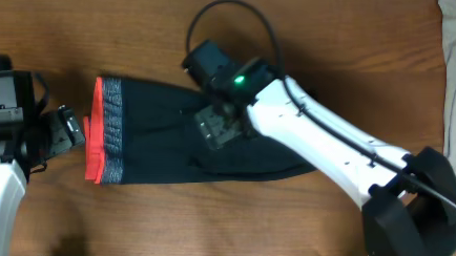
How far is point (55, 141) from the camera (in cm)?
73.1
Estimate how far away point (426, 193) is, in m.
0.495
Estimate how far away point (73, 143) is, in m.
0.752
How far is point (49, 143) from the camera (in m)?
0.716
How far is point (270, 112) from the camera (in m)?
0.547
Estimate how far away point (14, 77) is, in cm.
61.6
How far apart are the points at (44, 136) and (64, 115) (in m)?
0.075
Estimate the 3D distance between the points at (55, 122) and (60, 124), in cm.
0.9
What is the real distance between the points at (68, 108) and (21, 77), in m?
0.138
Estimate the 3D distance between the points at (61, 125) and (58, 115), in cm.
1.5
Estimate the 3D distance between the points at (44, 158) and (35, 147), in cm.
13.6
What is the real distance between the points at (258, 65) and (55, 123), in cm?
32.9
